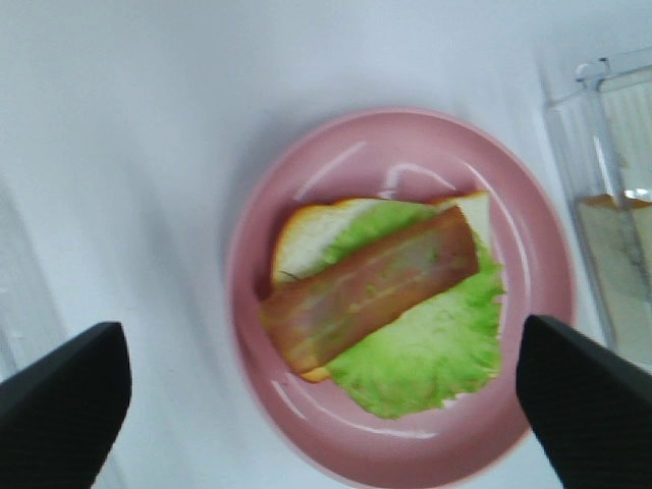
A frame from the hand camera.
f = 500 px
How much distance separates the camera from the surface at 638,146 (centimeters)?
35.7 cm
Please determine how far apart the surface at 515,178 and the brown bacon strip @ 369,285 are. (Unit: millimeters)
116 mm
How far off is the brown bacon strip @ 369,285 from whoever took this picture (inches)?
10.2 in
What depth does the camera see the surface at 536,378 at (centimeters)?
11.3 cm
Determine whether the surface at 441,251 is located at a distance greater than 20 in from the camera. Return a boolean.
False
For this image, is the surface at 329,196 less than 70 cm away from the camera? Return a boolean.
True
